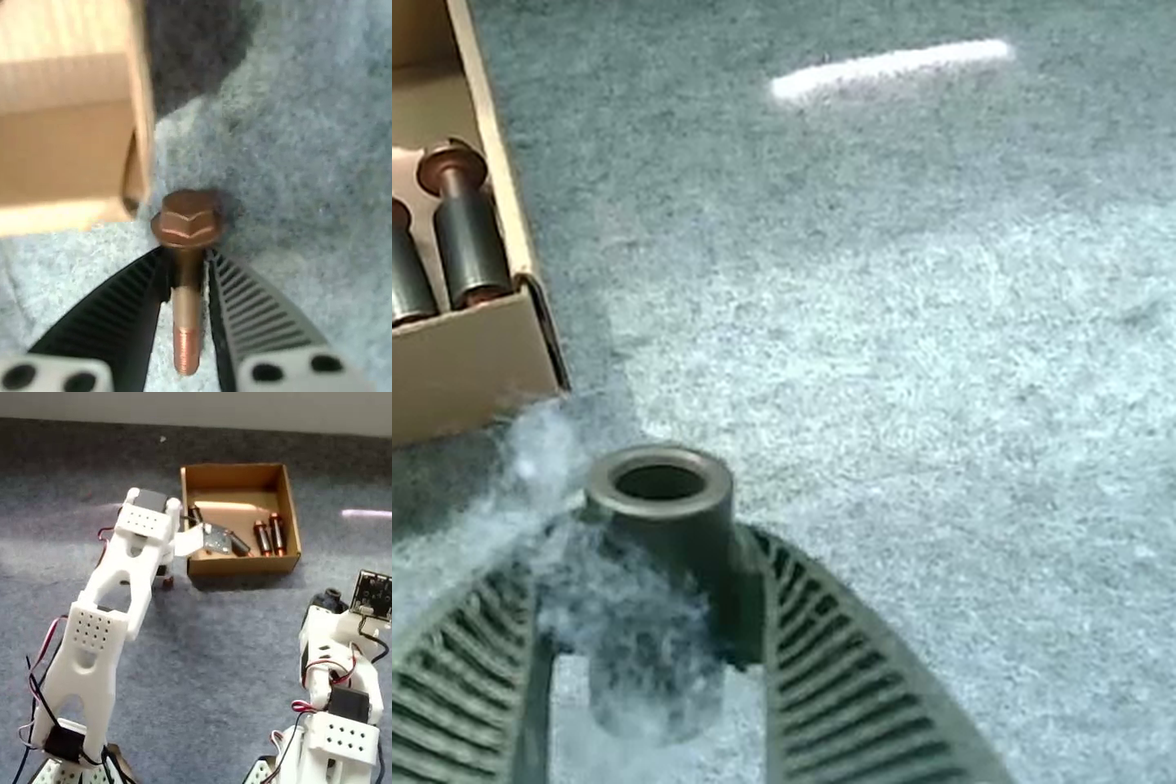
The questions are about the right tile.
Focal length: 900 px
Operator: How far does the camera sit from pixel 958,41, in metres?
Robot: 0.319m
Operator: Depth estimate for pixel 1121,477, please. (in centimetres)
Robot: 23.5cm
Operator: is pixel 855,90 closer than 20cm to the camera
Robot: No
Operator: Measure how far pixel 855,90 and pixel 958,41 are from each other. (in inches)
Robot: 1.8in
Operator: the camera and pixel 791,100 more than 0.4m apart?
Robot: No
